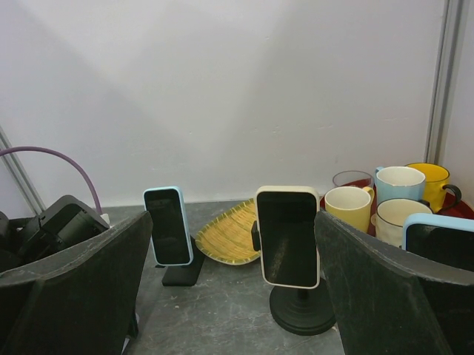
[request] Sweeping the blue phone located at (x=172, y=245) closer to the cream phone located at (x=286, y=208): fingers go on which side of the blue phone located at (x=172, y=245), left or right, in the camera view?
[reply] Left
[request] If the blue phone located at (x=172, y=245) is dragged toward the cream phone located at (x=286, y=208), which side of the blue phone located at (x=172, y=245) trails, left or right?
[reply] Left
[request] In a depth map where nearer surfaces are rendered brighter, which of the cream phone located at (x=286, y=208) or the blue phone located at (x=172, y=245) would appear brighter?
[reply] The cream phone
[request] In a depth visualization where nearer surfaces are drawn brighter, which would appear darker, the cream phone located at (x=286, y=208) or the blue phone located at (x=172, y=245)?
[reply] The blue phone
